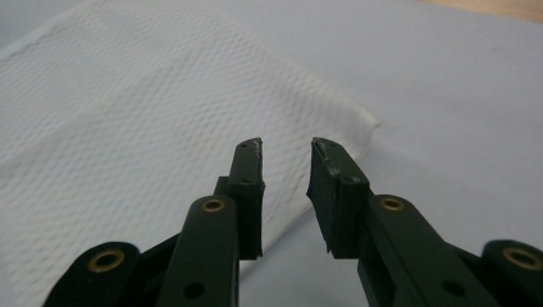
Can you tell if the bag located at (128, 115) is more than 0.3 m away from the camera? (yes/no) no
what is distance of the point at (127, 27) to the camera
No need to be exact. The camera is 0.25 m from the point at (127, 27).
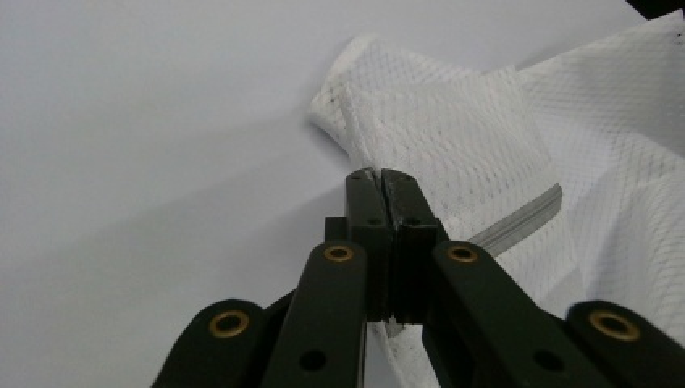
Can you tell if the point at (42, 141) is more than 0.28 m away from the camera? (yes/no) no
what is distance of the point at (317, 178) to the camera
No need to be exact. The camera is 0.18 m from the point at (317, 178).
